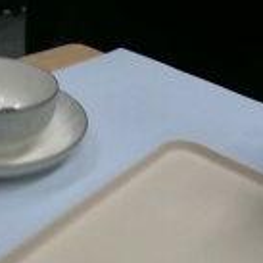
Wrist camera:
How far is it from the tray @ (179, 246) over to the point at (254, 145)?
About 223 mm
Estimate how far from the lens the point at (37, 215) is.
About 355 mm
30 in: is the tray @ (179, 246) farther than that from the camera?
No
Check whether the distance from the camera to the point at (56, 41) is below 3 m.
Yes
